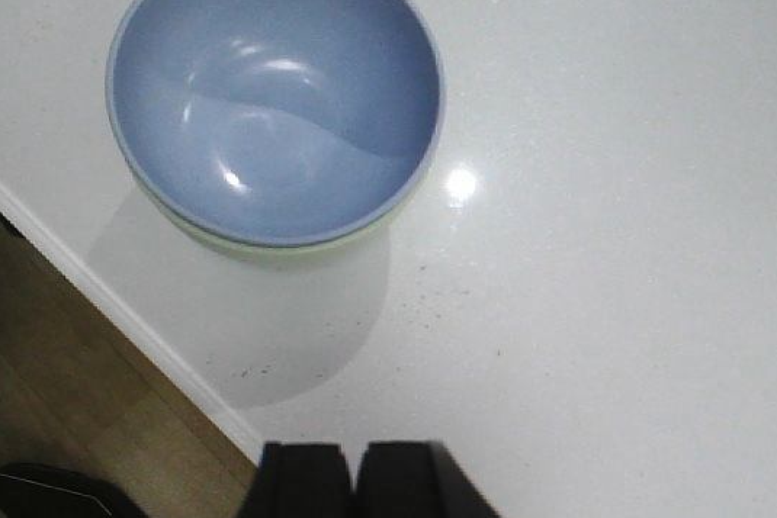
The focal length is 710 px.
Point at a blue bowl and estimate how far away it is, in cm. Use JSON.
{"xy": [273, 96], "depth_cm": 34.9}
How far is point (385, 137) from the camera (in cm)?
33.0
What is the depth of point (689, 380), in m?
0.33
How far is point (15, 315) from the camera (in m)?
1.10
